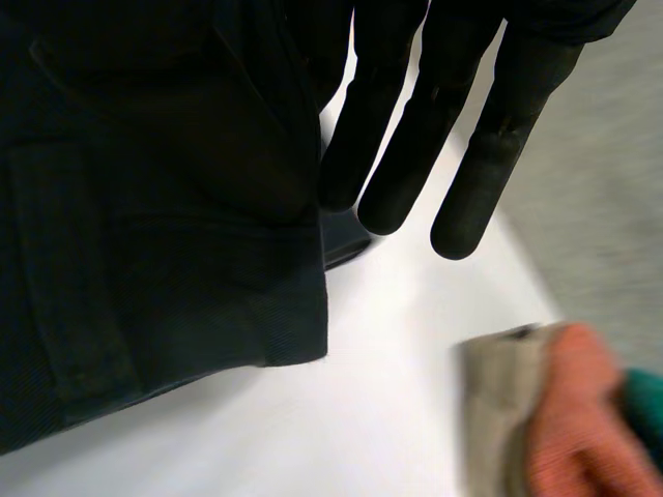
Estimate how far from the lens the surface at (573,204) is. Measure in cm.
about 60.0 centimetres

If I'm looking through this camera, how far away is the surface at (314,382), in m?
about 0.232 metres

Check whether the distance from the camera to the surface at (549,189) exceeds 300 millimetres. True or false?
true

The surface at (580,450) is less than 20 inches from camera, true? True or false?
true

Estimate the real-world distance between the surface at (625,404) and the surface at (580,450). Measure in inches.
about 4.1 inches

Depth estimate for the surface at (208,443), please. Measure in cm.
about 18.1 centimetres

